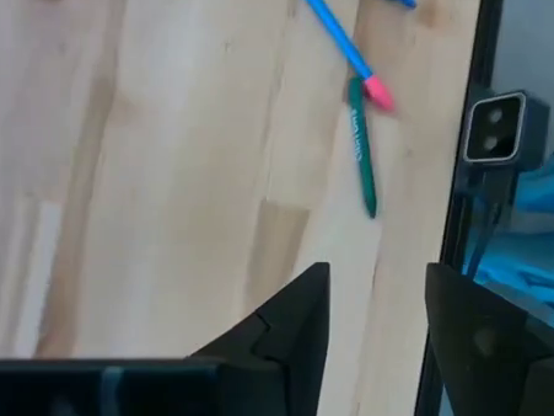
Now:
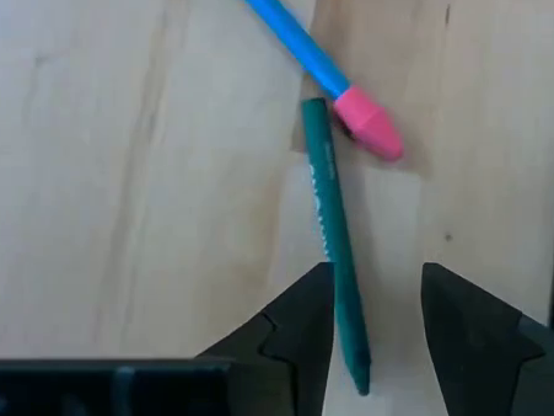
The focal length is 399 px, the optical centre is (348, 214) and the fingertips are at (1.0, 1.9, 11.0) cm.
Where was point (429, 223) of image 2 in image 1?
[401, 143]
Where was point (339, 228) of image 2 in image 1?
[364, 142]
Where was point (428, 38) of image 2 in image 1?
[404, 52]
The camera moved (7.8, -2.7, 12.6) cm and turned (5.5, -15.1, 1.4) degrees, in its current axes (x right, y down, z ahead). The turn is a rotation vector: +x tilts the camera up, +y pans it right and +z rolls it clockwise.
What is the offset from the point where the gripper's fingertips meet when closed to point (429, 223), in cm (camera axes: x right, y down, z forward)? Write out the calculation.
In image 1: (401, 143)
Lens distortion: small
With the camera's turn undone = (401, 143) rotated by (-5.5, 15.1, -1.4) degrees = (512, 176)
Shift in x = 512 - 429 = 83 px
Pixels from centre = 512 - 348 = 164 px
Depth = (focal length · move right - pixels from centre · move ahead) / shift = (399 · 7.8 - 164 · 12.6) / 83 = (3112.2 - 2066.4) / 83 = 1045.8 / 83 = 12.6 cm
Right of the camera = (x - centre x) · depth / focal length = (429 - 348) · 12.6 / 399 = 2.6 cm
Down from the camera = (y - centre y) · depth / focal length = (223 - 214) · 12.6 / 399 = 0.3 cm
Offset = (right, down, depth) - fingertips = (2.6, 0.3, 12.6) - (1.0, 1.9, 11.0) = (1.6, -1.6, 1.6) cm
Between the fingers? no
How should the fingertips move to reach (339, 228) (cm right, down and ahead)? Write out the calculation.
In image 1: (364, 142)
Lens distortion: small
With the camera's turn undone = (364, 142) rotated by (-5.5, 15.1, -1.4) degrees = (471, 177)
Shift in x = 471 - 339 = 132 px
Pixels from centre = 471 - 348 = 123 px
Depth = (focal length · move right - pixels from centre · move ahead) / shift = (399 · 7.8 - 123 · 12.6) / 132 = (3112.2 - 1549.8) / 132 = 1562.4 / 132 = 11.8 cm
Right of the camera = (x - centre x) · depth / focal length = (339 - 348) · 11.8 / 399 = -0.3 cm
Down from the camera = (y - centre y) · depth / focal length = (228 - 214) · 11.8 / 399 = 0.4 cm
Offset = (right, down, depth) - fingertips = (-0.3, 0.4, 11.8) - (1.0, 1.9, 11.0) = (-1.3, -1.5, 0.8) cm
Between the fingers? maybe
